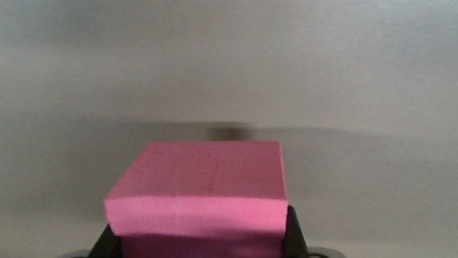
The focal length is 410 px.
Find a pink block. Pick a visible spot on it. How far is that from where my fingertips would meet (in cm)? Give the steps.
Where the fingertips would meet: pixel (205, 222), depth ≈ 16.4 cm
Pink block: pixel (195, 210), depth ≈ 12.5 cm
Ahead = object depth - fingertip depth = 12.5 - 16.4 = -3.9 cm
Right of the fingertips ≈ 0.0 cm
Down from the fingertips ≈ -1.8 cm
Straight-line distance = sqrt(ahead^2 + right^2 + down^2) = sqrt((-3.9)^2 + 0.0^2 + (-1.8)^2) = 4.3 cm
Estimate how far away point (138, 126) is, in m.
0.222
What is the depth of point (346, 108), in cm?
21.3
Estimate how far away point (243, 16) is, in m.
0.206
